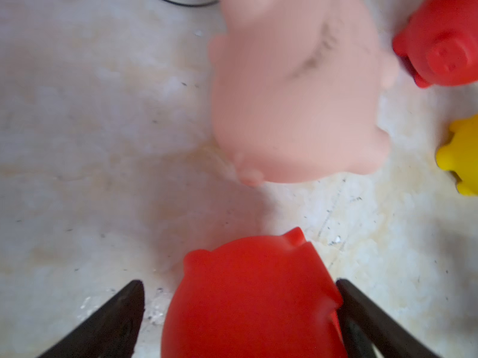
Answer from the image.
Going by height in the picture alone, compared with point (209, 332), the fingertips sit higher.
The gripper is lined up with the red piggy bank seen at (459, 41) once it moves 19.7 cm to the right and 10.8 cm up.
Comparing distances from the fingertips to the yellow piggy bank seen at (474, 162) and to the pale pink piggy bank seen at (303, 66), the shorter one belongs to the pale pink piggy bank.
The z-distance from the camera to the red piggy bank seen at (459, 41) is 17.9 cm.
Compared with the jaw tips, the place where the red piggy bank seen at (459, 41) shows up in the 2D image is higher.
